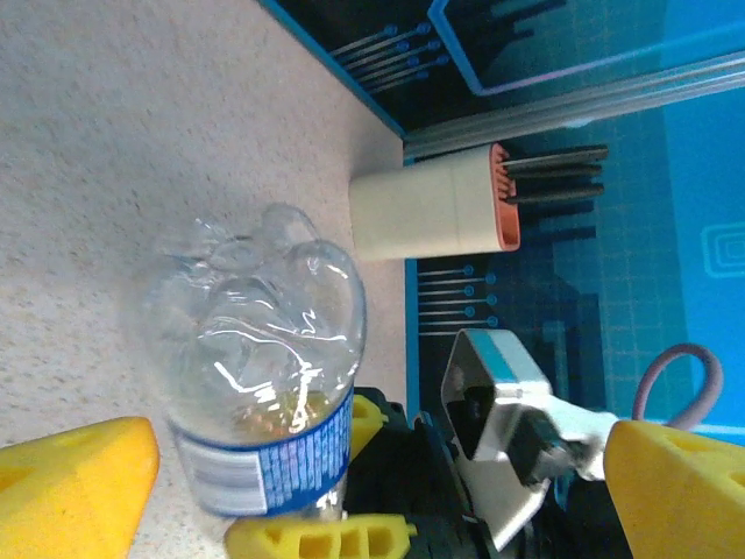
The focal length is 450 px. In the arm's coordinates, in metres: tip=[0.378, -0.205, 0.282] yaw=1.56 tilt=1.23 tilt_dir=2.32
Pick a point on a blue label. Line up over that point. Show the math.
Blue label: at (283, 468)
Spot straight below the gripper: (209, 432)
Error right in the image ≈ 0.024 m
Error up in the image ≈ -0.012 m
Image right, in the arm's axes = (cos(yaw), sin(yaw)) = (cos(1.56), sin(1.56)) = (0.011, 1.000)
Image up, in the arm's axes = (-sin(yaw), cos(yaw)) = (-1.000, 0.011)
Move = error right × image right + error up × image up = 0.024 × (0.011, 1.000) + (-0.012) × (-1.000, 0.011) = (0.012, 0.024) m
Goal = tip + move = (0.378, -0.205) + (0.012, 0.024) = (0.390, -0.181) m
Length of the move = √(0.012² + 0.024²) = 0.027 m
Lined up before moving (within 0.02 m)? 0.027 ≥ 0.02, so no
